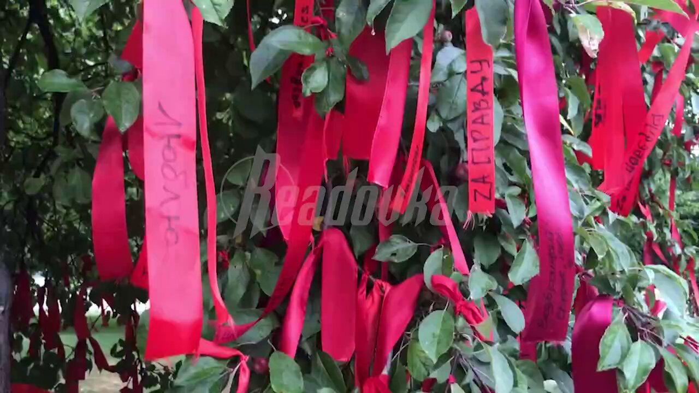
I'm curious how wide the ribbon with cyrillic writing located at <479, 118> is.
1. 2.6 centimetres 2. 1.3 centimetres
1
Which is the more faraway one, the magenta ribbon located at <591, 347> or the ribbon with cyrillic writing located at <479, 118>?
1. the magenta ribbon 2. the ribbon with cyrillic writing
1
Estimate depth: the green leaf located at <332, 87>.
1. 79.1 centimetres 2. 260.0 centimetres 3. 143.4 centimetres
1
Could you estimate how far the satin ribbon located at <208, 169> is from the camera?
1. 69.6 centimetres 2. 32.3 centimetres
1
